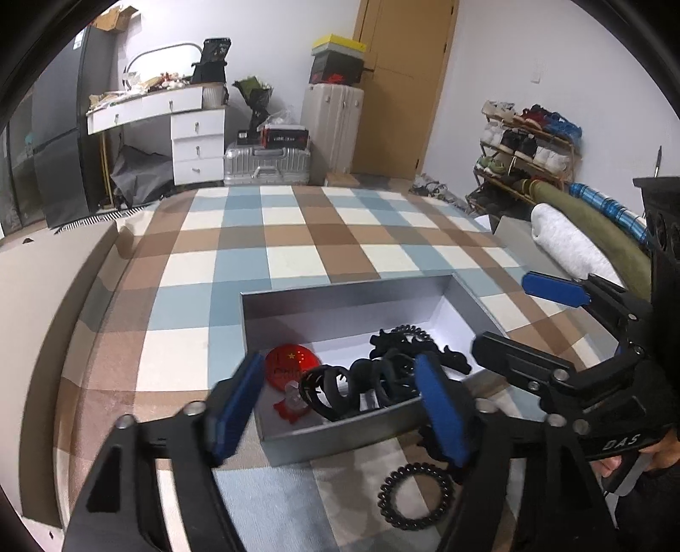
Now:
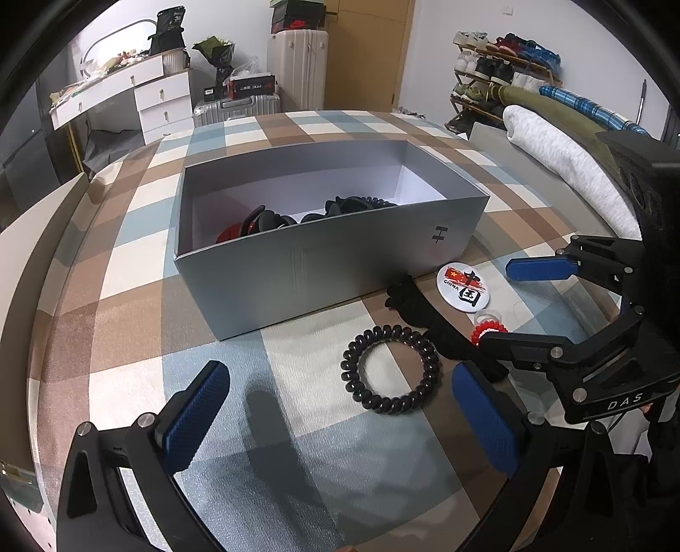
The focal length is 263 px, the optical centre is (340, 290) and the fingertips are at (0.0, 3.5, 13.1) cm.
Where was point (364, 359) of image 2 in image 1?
[396, 488]
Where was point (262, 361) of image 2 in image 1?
[312, 488]
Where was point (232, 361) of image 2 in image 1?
[285, 488]
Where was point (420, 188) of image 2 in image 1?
[455, 320]
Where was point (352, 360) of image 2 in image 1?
[386, 491]
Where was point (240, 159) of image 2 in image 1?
[296, 292]
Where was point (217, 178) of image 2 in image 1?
[271, 306]
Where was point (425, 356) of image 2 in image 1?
[443, 487]
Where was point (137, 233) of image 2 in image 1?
[173, 321]
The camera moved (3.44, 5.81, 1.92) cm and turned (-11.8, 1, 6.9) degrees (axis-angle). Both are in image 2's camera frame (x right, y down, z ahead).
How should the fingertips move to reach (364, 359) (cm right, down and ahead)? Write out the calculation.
In image 1: (396, 488)
Lens distortion: too large to triangulate
Estimated depth ≈ 13.8 cm
Right of the camera = (x - centre x) · depth / focal length = (364 - 340) · 13.8 / 263 = 1.3 cm
Down from the camera = (y - centre y) · depth / focal length = (359 - 290) · 13.8 / 263 = 3.6 cm
Offset = (right, down, depth) - fingertips = (1.3, 3.6, 13.8) - (0.0, 3.5, 13.1) = (1.3, 0.1, 0.7) cm
Would the fingertips close on that exact spot? maybe
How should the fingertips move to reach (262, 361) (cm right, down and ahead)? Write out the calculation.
In image 1: (312, 488)
Lens distortion: significant, but it mostly cancels in the depth
With the camera's turn undone = (312, 488) rotated by (11.8, -1, -6.9) degrees = (329, 416)
Parallax in x = 329 - 262 = 67 px
Pixels from centre = 329 - 340 = -11 px
Depth = (focal length · move right - pixels from centre · move ahead) / parallax = (263 · 3.44 - (-11) · 1.92) / 67 = (904.72 - (-21.12)) / 67 = 925.84 / 67 = 13.8 cm
Right of the camera ≈ -4.3 cm
Down from the camera ≈ 4.0 cm
Offset = (right, down, depth) - fingertips = (-4.3, 4.0, 13.8) - (0.0, 3.5, 13.1) = (-4.3, 0.5, 0.7) cm
Would the fingertips close on that exact spot? maybe
